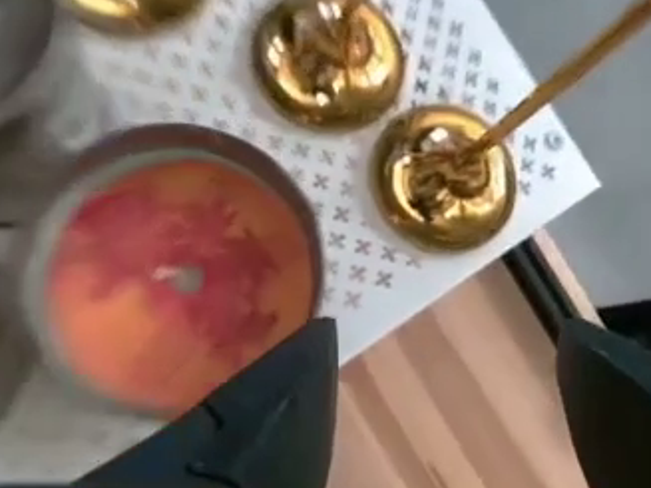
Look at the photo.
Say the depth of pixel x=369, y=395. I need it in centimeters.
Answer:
41.0 centimeters
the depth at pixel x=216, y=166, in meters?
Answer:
0.180 meters
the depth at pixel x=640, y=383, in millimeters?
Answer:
75 millimeters
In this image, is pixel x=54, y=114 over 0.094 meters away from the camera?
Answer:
yes
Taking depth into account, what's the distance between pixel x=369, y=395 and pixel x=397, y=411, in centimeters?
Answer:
2.1 centimeters
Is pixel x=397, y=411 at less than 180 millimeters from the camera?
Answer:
no
